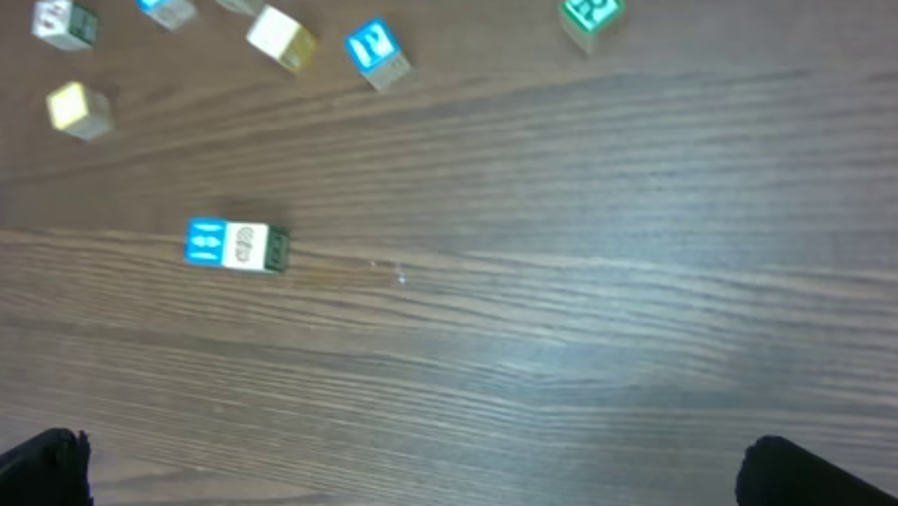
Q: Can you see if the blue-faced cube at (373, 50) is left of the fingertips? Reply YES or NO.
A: YES.
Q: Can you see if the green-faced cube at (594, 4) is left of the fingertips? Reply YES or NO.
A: NO.
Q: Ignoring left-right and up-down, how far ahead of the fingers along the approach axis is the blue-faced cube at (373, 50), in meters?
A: 0.37
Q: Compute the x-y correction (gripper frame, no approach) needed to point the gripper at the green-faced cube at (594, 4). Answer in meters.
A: 0.10 right / 0.03 up
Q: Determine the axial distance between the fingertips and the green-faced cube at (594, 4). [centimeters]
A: 34
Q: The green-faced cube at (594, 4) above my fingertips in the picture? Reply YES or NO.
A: YES.
